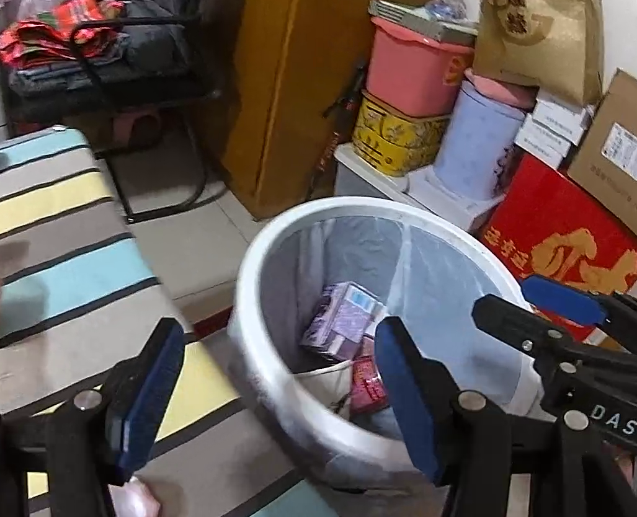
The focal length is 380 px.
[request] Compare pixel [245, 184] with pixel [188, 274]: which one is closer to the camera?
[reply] pixel [188, 274]
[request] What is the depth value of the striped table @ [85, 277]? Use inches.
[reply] 8.8
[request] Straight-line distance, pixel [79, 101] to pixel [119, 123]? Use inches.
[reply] 22.4
